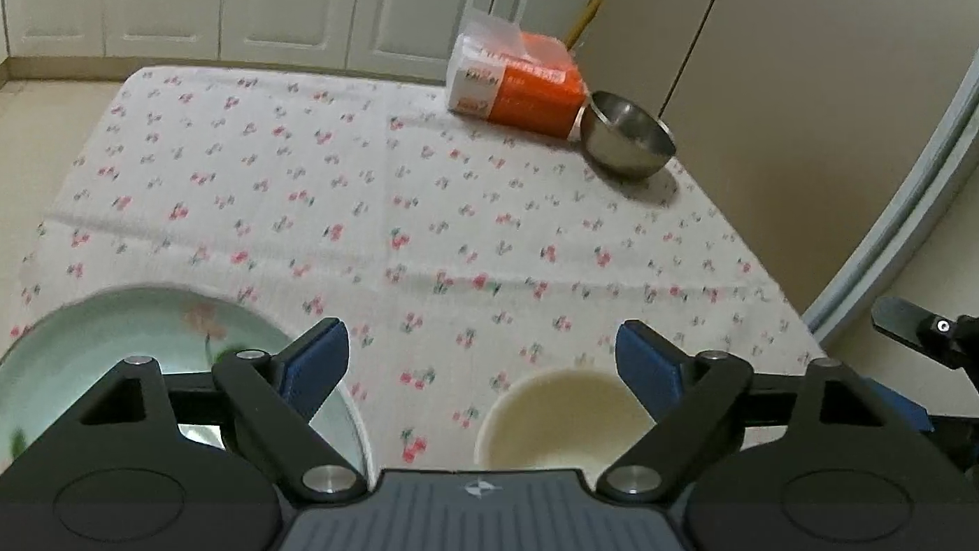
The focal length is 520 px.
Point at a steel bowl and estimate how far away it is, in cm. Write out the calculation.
Position in the image: (624, 138)
Opposite edges: (583, 112), (664, 165)
Size in pixels = sqrt((664 - 583)**2 + (165 - 112)**2) = 97 px
True size ~ 8.2 cm
Depth = focal length * true size / size in pixels = 520 * 8.2 / 97 = 44.0 cm
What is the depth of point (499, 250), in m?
0.326
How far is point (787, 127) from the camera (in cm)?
56.1
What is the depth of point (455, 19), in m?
1.312
